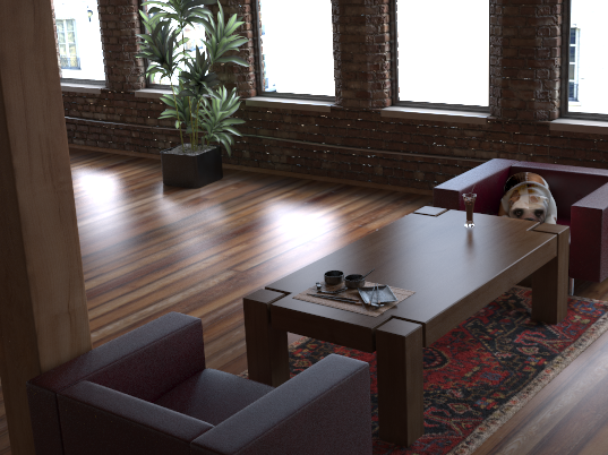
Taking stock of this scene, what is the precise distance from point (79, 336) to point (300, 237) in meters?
3.42

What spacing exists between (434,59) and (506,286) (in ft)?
11.7

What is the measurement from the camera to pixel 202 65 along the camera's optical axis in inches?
341

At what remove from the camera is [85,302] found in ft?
13.8

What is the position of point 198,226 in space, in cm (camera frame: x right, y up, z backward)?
(-83, 0, -785)

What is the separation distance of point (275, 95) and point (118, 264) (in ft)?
9.34

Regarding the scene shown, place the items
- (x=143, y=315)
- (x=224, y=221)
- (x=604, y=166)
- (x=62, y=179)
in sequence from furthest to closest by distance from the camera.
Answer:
(x=224, y=221), (x=604, y=166), (x=143, y=315), (x=62, y=179)

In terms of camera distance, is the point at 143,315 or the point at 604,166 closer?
the point at 143,315

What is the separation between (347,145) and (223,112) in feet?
3.80

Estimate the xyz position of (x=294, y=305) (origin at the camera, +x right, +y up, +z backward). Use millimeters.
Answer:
(-45, -362, -4701)

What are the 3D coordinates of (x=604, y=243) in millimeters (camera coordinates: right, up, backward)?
(1702, -93, -5851)

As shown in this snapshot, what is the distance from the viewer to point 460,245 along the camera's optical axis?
5416 millimetres

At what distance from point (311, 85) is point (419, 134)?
1.23 m

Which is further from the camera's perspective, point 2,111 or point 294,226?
point 294,226

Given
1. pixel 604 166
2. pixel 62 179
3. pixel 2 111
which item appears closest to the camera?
pixel 2 111

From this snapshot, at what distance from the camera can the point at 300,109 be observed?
894 centimetres

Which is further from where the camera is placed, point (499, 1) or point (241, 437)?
point (499, 1)

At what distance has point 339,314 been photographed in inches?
180

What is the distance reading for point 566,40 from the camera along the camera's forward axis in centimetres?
752

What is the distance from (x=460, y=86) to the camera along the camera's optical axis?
815cm

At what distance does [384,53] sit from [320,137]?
3.20ft

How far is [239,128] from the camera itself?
30.9 ft

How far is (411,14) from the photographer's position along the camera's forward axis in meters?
8.23
